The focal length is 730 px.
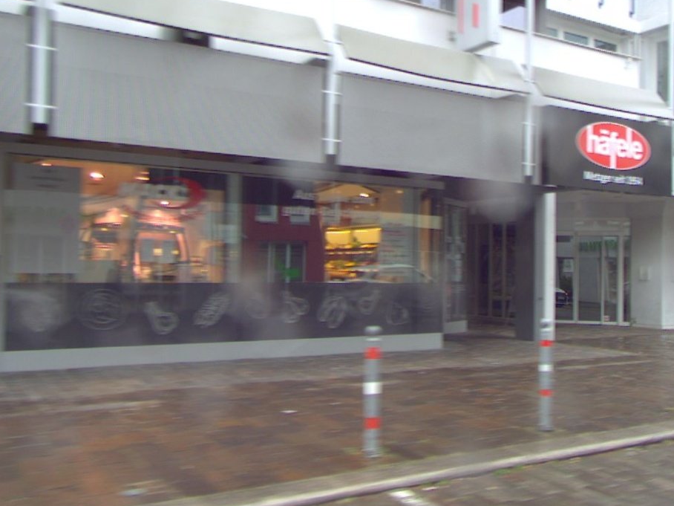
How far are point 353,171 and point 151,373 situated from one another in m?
4.43

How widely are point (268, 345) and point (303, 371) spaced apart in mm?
1718

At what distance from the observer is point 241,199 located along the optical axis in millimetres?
10219

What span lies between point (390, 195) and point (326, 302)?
7.20 feet

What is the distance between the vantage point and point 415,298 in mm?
11633

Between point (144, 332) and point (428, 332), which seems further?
point (428, 332)

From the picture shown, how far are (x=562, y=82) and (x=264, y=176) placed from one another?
168 inches

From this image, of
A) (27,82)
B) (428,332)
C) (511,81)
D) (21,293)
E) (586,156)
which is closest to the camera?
(27,82)

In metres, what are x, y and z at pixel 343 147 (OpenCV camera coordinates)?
(0.07, -1.12, 8.06)

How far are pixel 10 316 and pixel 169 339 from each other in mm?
1955

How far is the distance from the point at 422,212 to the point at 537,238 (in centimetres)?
234

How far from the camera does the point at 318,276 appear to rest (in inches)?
425

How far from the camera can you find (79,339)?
349 inches

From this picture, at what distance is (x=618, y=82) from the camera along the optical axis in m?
10.9

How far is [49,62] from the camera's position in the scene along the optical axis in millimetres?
6566

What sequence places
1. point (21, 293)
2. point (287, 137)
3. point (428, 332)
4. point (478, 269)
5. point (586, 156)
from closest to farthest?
point (287, 137)
point (21, 293)
point (586, 156)
point (428, 332)
point (478, 269)

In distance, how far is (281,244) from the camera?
10626 mm

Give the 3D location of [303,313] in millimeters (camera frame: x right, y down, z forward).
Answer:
(-495, 836, 10509)

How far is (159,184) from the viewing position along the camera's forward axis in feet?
31.2

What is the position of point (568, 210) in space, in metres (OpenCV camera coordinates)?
(5.70, -1.00, 18.14)

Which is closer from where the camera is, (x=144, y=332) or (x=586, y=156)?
(x=144, y=332)

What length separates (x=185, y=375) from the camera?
809 cm

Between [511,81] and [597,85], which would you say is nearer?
[511,81]
